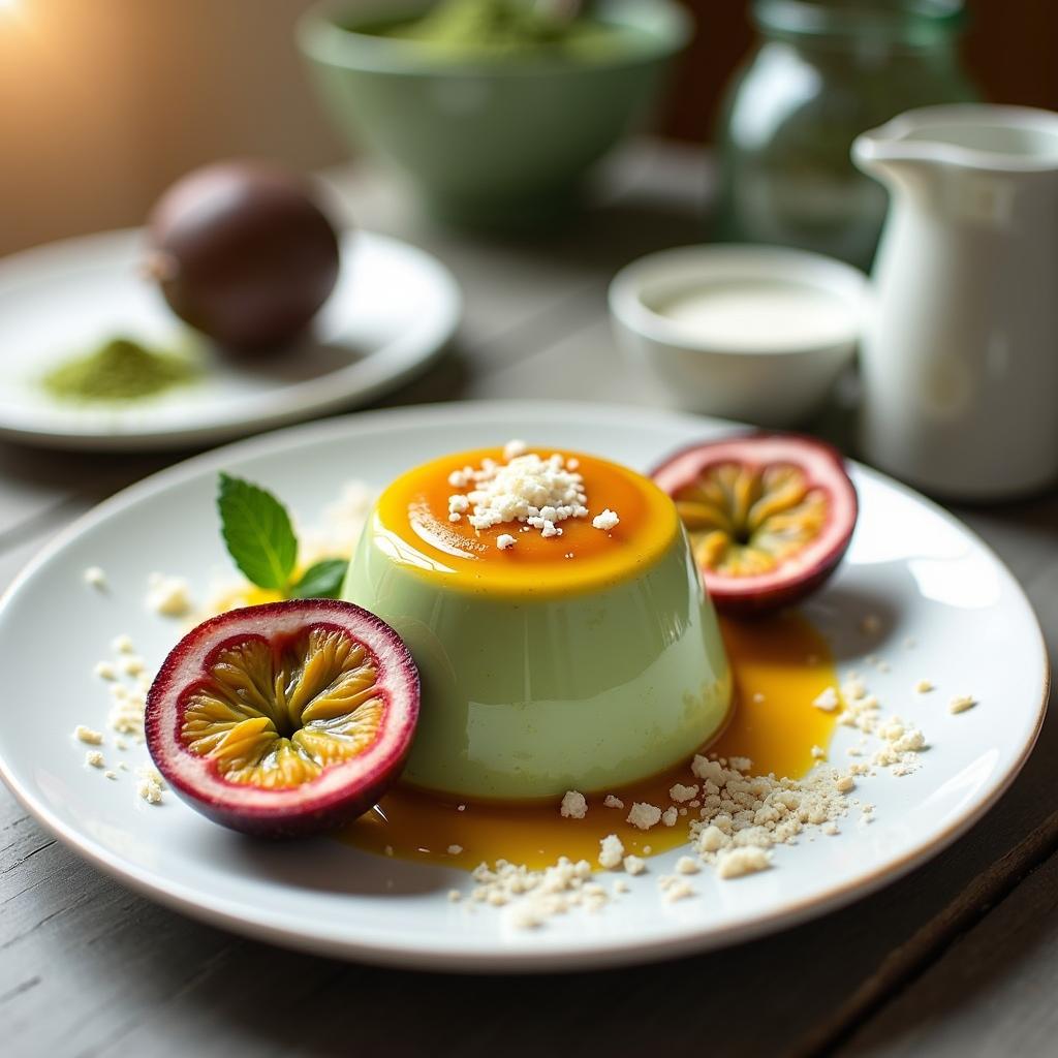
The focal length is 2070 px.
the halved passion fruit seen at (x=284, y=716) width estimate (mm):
54
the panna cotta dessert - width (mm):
80
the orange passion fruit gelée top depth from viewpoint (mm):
422
